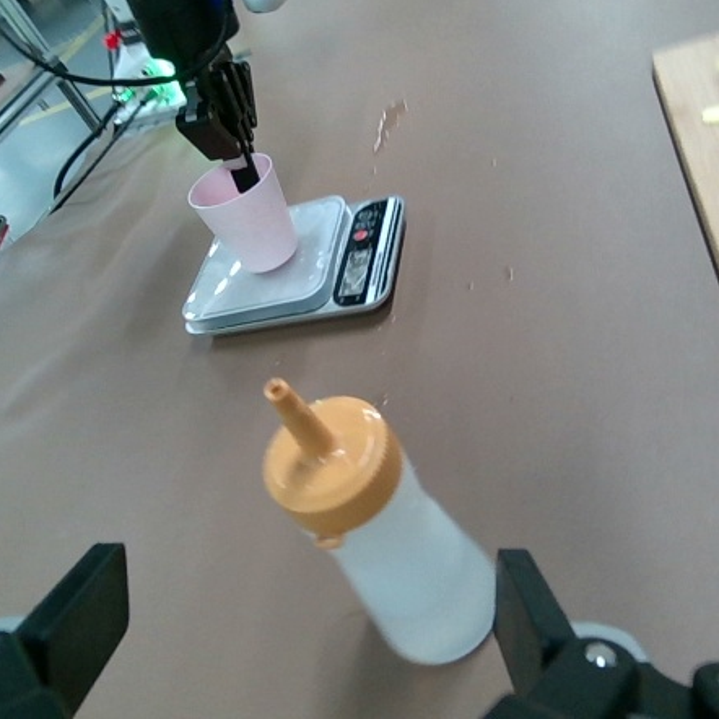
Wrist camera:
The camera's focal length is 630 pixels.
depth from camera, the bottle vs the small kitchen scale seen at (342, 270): closer
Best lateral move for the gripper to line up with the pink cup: left.
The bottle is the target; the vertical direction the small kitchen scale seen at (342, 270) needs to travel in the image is down.
